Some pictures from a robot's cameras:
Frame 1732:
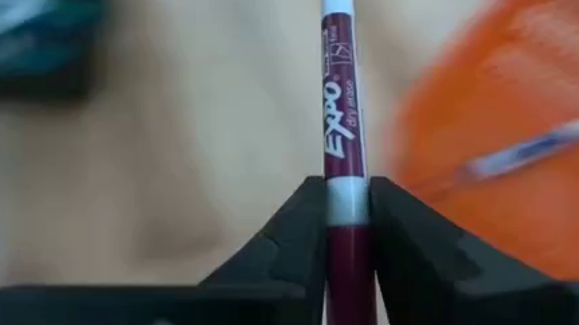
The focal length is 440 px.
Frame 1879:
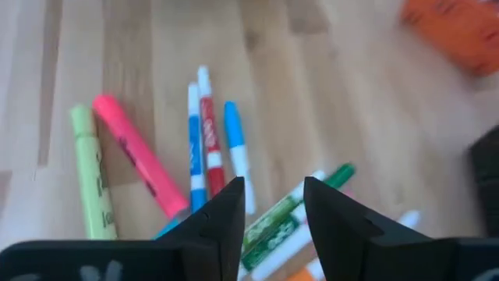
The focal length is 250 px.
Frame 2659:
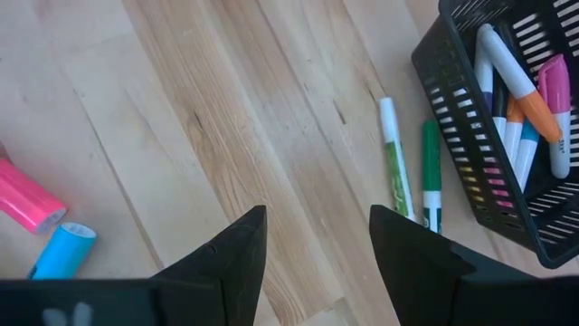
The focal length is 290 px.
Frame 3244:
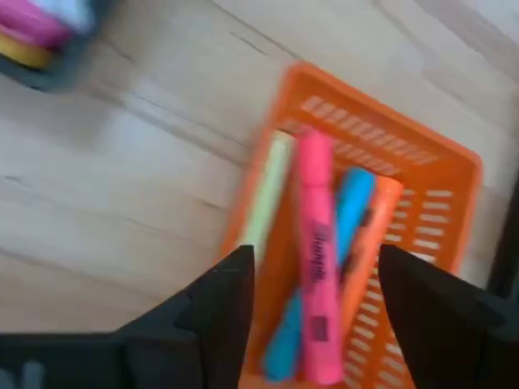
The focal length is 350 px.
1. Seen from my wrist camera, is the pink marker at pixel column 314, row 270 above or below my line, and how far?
Down: 3.8cm.
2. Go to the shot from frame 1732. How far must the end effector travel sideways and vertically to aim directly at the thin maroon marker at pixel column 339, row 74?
Left: 0.2cm, up: 2.6cm.
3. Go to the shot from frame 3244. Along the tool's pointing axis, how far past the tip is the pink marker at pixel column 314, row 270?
Around 5.3cm.
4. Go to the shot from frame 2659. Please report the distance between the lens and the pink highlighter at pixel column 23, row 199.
Around 14.1cm.
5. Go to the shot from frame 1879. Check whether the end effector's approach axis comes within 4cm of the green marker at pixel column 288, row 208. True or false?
False.
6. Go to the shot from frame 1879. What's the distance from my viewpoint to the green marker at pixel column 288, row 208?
Around 18.1cm.
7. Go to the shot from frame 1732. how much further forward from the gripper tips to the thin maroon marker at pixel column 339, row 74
Around 1.6cm.
